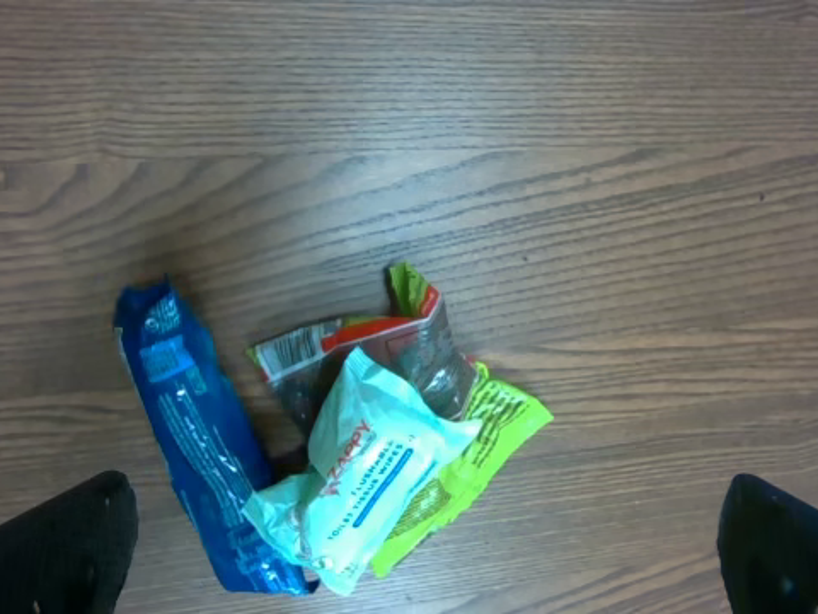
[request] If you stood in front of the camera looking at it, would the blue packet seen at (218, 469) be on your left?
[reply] no
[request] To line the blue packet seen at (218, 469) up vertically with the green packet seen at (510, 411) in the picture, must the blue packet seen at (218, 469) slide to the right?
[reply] yes
